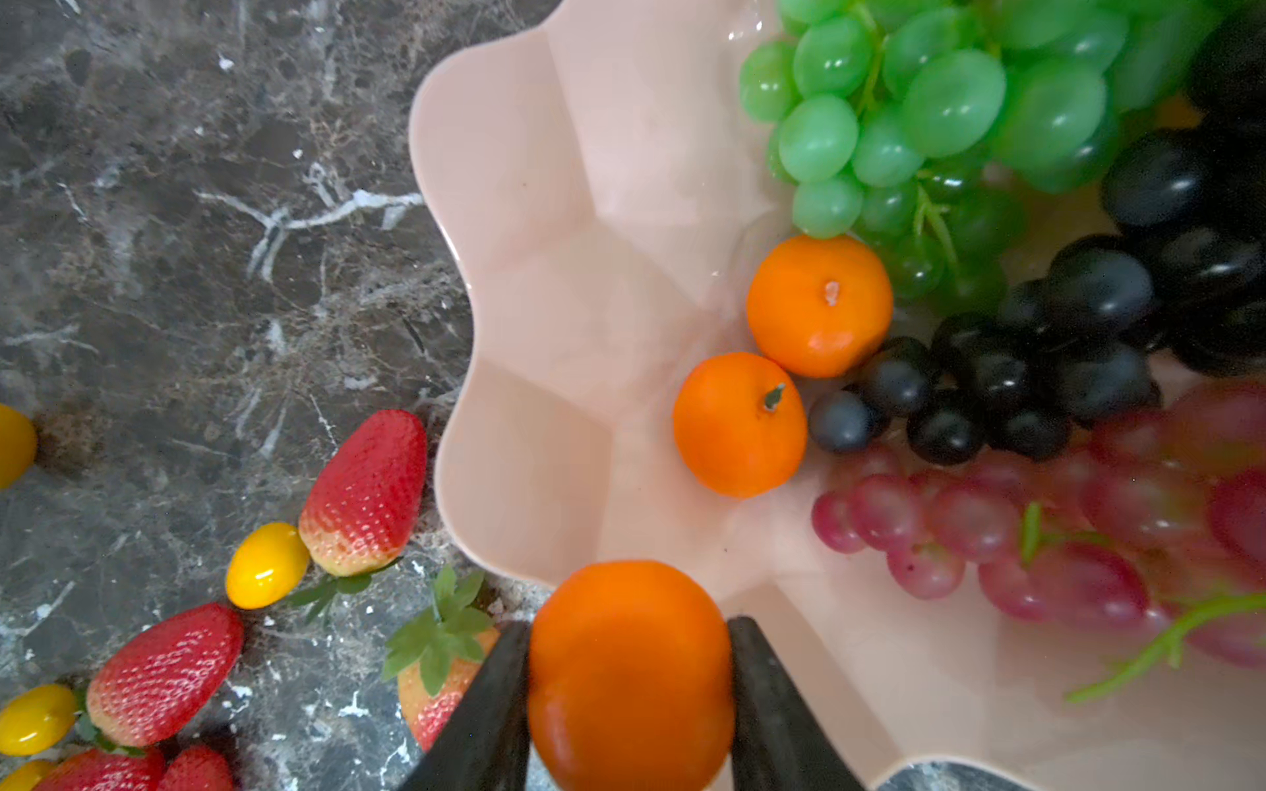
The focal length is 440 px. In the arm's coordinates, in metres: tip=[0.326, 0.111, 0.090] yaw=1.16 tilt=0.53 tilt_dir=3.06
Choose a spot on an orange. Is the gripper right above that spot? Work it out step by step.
Orange: at (630, 682)
Where the gripper would land: (628, 645)
Gap right in the picture ≈ 0.004 m
Gap up in the picture ≈ 0.003 m
Picture right, in the arm's axes = (cos(yaw), sin(yaw)) = (cos(1.16), sin(1.16)) = (0.399, 0.917)
Picture up, in the arm's axes = (-sin(yaw), cos(yaw)) = (-0.917, 0.399)
Move = gap right · picture right + gap up · picture up = 0.004 · (0.399, 0.917) + 0.003 · (-0.917, 0.399) = (-0.001, 0.005) m
New position = tip + move = (0.326, 0.111) + (-0.001, 0.005) = (0.325, 0.116) m
Distance to move = √((-0.001)² + 0.005²) = 0.005 m
Lined up (within 0.02 m)? 0.005 < 0.02, so yes
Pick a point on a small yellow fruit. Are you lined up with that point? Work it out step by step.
Small yellow fruit: at (270, 558)
Where the gripper would land: (628, 645)
Gap right in the picture ≈ -0.156 m
Gap up in the picture ≈ -0.009 m (as if seen from straight overhead; perspective puts the point's pixel above the landing spot)
Picture right, in the arm's axes = (cos(yaw), sin(yaw)) = (cos(1.16), sin(1.16)) = (0.399, 0.917)
Picture up, in the arm's axes = (-sin(yaw), cos(yaw)) = (-0.917, 0.399)
Move = gap right · picture right + gap up · picture up = -0.156 · (0.399, 0.917) + (-0.009) · (-0.917, 0.399) = (-0.054, -0.147) m
New position = tip + move = (0.326, 0.111) + (-0.054, -0.147) = (0.272, -0.036) m
Distance to move = √((-0.054)² + (-0.147)²) = 0.157 m
Lined up (within 0.02 m)? 0.157 ≥ 0.02, so no
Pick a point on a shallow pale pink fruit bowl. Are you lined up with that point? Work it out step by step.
Shallow pale pink fruit bowl: at (604, 199)
Where the gripper would land: (628, 645)
Gap right in the picture ≈ -0.016 m
Gap up in the picture ≈ 0.112 m
Picture right, in the arm's axes = (cos(yaw), sin(yaw)) = (cos(1.16), sin(1.16)) = (0.399, 0.917)
Picture up, in the arm's axes = (-sin(yaw), cos(yaw)) = (-0.917, 0.399)
Move = gap right · picture right + gap up · picture up = -0.016 · (0.399, 0.917) + 0.112 · (-0.917, 0.399) = (-0.109, 0.030) m
New position = tip + move = (0.326, 0.111) + (-0.109, 0.030) = (0.217, 0.141) m
Distance to move = √((-0.109)² + 0.030²) = 0.113 m
Lined up (within 0.02 m)? 0.113 ≥ 0.02, so no
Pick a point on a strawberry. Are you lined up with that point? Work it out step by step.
Strawberry: at (155, 682)
Where the gripper would land: (628, 645)
Gap right in the picture ≈ -0.200 m
Gap up in the picture ≈ -0.056 m
Picture right, in the arm's axes = (cos(yaw), sin(yaw)) = (cos(1.16), sin(1.16)) = (0.399, 0.917)
Picture up, in the arm's axes = (-sin(yaw), cos(yaw)) = (-0.917, 0.399)
Move = gap right · picture right + gap up · picture up = -0.200 · (0.399, 0.917) + (-0.056) · (-0.917, 0.399) = (-0.028, -0.206) m
New position = tip + move = (0.326, 0.111) + (-0.028, -0.206) = (0.298, -0.095) m
Distance to move = √((-0.028)² + (-0.206)²) = 0.208 m
Lined up (within 0.02 m)? 0.208 ≥ 0.02, so no
